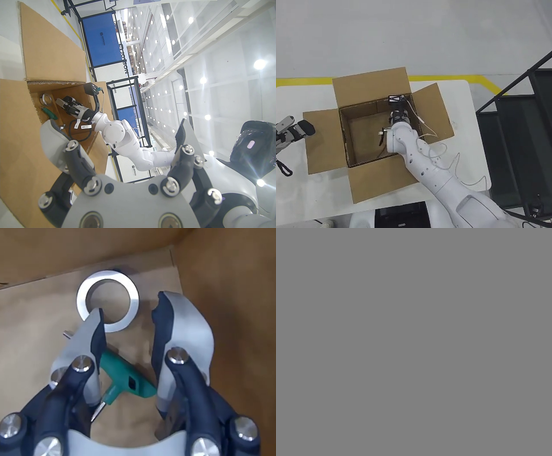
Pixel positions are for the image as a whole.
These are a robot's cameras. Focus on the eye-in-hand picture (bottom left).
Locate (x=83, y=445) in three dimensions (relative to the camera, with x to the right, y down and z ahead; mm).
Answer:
(-16, 30, 65)

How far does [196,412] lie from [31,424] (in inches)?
2.20

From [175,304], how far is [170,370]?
0.038 m

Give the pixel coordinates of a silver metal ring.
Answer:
(107,299)

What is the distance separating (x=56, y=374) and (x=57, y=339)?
0.104m

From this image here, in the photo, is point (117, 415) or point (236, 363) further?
point (117, 415)

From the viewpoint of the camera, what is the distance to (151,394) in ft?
0.609

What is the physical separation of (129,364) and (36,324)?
3.49 inches

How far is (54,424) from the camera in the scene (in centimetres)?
6.8

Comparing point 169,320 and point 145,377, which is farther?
point 145,377

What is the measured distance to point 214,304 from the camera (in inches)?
5.40

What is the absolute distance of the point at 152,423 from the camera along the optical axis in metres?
0.205

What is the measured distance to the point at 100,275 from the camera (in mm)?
160

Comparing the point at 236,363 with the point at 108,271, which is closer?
the point at 236,363

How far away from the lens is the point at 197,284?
153 millimetres

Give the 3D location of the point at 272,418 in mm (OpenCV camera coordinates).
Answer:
(70, 40, 111)

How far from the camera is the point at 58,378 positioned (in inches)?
3.39

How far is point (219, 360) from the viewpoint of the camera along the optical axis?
15.1 cm
